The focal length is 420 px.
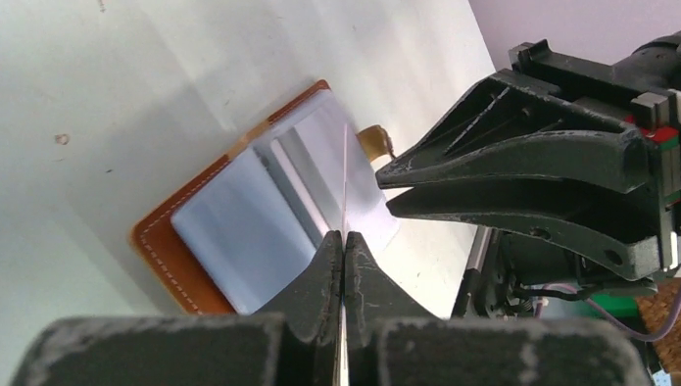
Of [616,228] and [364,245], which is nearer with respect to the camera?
[364,245]

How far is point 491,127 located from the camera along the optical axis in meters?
0.202

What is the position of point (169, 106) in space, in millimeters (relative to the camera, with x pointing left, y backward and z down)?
(71, -174, -36)

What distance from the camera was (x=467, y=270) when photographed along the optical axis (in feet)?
1.234

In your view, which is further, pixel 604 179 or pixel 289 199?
pixel 289 199

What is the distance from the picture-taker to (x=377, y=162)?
0.290m

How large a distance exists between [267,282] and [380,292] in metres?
0.092

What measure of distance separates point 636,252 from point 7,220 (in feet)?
0.696

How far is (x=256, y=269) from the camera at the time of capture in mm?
168

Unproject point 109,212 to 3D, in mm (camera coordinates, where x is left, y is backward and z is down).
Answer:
(81, -148, 7)

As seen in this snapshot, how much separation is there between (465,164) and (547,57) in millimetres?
63

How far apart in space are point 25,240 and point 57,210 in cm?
1.3

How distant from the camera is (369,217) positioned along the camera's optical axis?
0.804 ft

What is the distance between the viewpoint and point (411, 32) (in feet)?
1.237

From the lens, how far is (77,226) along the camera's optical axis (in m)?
0.140

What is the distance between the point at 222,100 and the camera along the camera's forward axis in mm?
196

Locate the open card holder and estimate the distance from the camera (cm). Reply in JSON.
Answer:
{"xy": [152, 237], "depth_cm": 13.8}

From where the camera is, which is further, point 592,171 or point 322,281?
point 592,171
